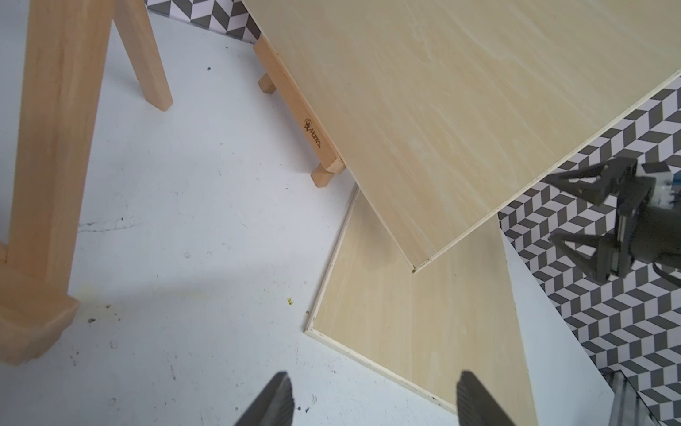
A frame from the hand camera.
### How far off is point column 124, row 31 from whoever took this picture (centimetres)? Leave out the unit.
21.1

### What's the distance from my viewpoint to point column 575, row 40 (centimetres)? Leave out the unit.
21.9

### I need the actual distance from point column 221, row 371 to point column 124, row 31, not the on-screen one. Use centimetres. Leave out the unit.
23.4

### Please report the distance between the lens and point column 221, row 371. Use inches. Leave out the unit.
8.3

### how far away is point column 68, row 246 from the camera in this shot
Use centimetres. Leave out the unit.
15.1

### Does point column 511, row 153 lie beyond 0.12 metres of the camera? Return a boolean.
True

